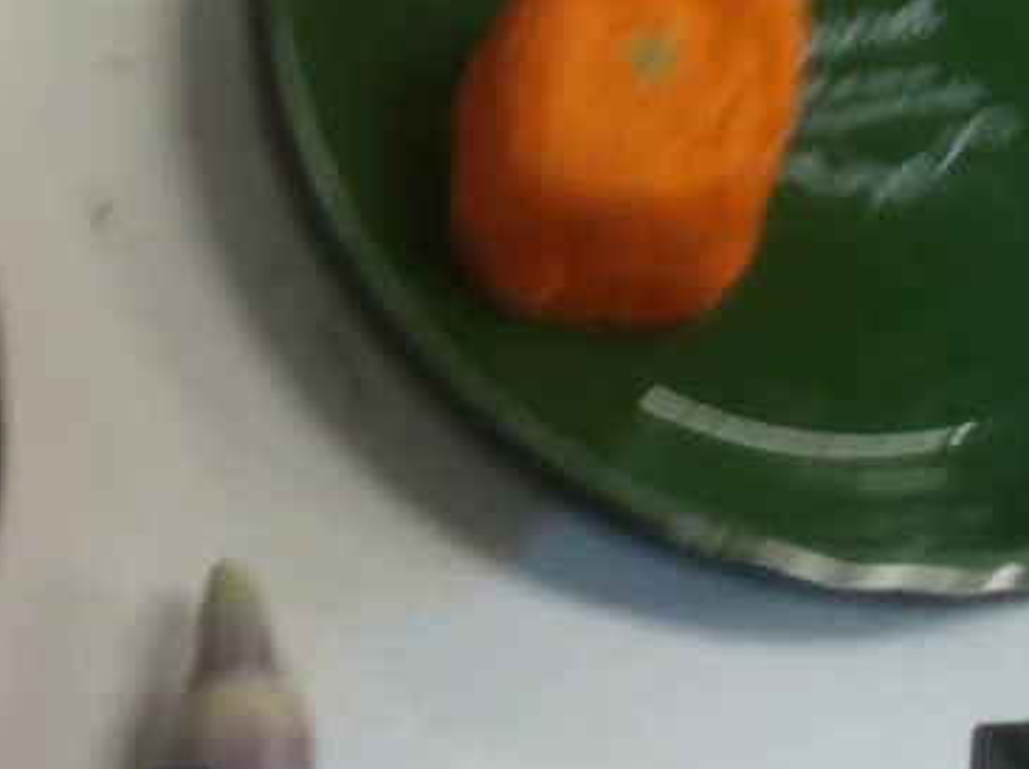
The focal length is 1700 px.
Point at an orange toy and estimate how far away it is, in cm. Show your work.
Location: (630, 97)
Edges: (471, 64), (781, 158)
Size in the image = sqrt((781 - 471)^2 + (158 - 64)^2) = 324 px
Actual size: about 5.4 cm
Distance from the camera = focal length * actual size / size in the image = 1700 * 5.4 / 324 = 28.3 cm
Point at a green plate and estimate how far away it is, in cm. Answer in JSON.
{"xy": [926, 401], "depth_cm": 31.1}
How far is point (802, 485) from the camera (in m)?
0.296
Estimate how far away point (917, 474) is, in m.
0.302
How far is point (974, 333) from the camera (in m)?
0.315
